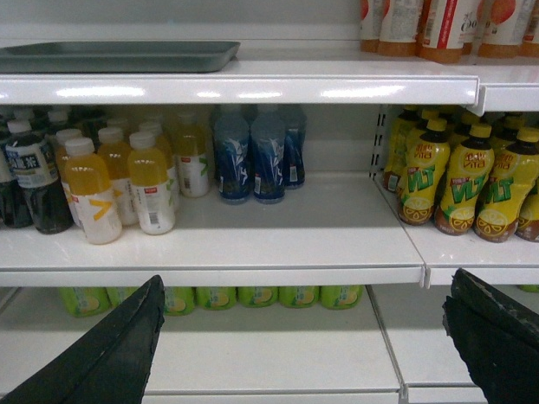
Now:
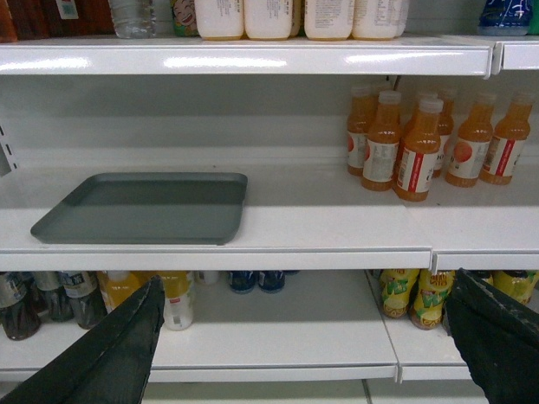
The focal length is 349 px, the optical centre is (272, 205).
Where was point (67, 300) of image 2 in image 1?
[21, 198]
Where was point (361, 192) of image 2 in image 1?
[378, 57]
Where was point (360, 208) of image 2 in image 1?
[379, 62]
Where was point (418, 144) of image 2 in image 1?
out of view
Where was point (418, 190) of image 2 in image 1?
[449, 45]
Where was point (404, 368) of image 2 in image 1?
[432, 270]
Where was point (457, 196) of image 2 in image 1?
[495, 62]
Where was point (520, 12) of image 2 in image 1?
out of view
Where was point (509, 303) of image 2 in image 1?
on the gripper
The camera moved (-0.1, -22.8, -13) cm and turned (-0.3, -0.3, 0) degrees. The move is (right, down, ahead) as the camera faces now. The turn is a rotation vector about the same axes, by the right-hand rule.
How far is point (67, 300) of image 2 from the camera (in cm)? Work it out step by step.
In image 1: (21, 198)
Lens distortion: small
Without the rotation = (21, 198) rotated by (0.3, 0.3, 0) degrees = (24, 196)
Shift in y = 196 - 300 = -104 px
Pixels from centre = 196 - 205 = -9 px
Depth = (focal length × move down - pixels from centre × move ahead) / shift = (349 × (-22.8) - (-9) × (-13)) / (-104) = (-7957.2 - 117) / (-104) = -8074.2 / (-104) = 77.6 cm
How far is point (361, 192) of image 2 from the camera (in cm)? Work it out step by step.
In image 1: (378, 57)
Lens distortion: small
Without the rotation = (378, 57) rotated by (0.3, 0.3, 0) degrees = (380, 55)
Shift in y = 55 - 192 = -137 px
Pixels from centre = 55 - 205 = -150 px
Depth = (focal length × move down - pixels from centre × move ahead) / shift = (349 × (-22.8) - (-150) × (-13)) / (-137) = (-7957.2 - 1950) / (-137) = -9907.2 / (-137) = 72.3 cm
